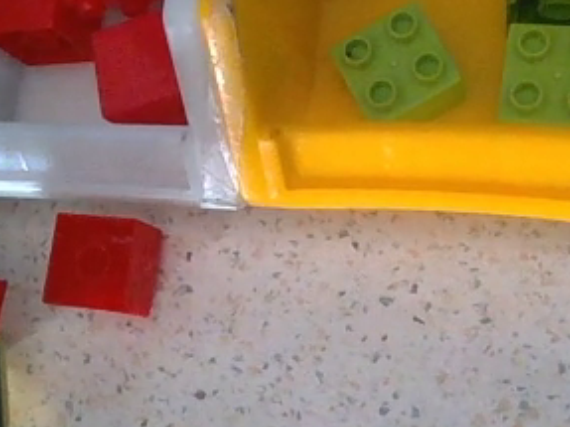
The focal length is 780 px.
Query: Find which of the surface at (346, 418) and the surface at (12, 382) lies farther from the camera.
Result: the surface at (12, 382)
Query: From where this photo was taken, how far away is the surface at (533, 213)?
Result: about 21.7 centimetres
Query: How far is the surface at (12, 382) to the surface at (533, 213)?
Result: about 19.4 centimetres
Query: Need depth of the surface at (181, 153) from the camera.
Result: about 23.7 centimetres
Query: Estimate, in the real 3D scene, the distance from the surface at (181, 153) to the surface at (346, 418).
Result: about 9.9 centimetres
